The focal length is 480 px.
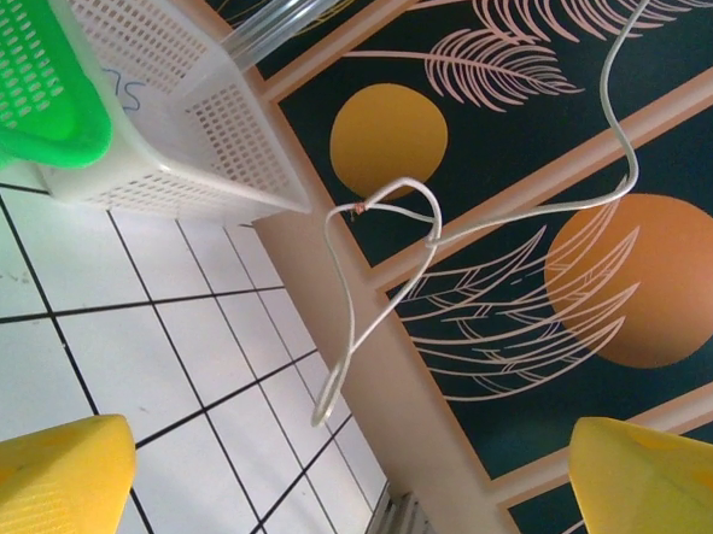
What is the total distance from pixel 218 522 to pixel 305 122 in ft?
1.924

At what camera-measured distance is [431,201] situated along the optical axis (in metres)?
0.700

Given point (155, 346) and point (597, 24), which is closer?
point (155, 346)

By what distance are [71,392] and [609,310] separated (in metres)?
0.627

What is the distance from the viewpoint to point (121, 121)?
293 mm

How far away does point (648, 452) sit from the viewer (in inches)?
2.99

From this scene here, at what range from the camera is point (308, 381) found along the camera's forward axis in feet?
1.923

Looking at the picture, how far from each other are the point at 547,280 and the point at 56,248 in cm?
58.3

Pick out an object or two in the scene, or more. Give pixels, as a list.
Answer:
- cable (384, 204)

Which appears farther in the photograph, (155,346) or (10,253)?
(155,346)

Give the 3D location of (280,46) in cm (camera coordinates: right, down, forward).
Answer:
(-12.2, -35.5, 76.0)

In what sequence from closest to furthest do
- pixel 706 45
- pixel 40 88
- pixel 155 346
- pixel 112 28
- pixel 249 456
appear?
pixel 40 88
pixel 155 346
pixel 249 456
pixel 112 28
pixel 706 45

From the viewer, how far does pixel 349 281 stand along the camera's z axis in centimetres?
72.9

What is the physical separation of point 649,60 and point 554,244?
265 millimetres

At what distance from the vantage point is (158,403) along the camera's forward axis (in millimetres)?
343

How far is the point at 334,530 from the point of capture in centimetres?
46.3

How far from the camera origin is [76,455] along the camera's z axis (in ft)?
0.244

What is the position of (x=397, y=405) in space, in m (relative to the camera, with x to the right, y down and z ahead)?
(0.061, 0.207, 0.713)
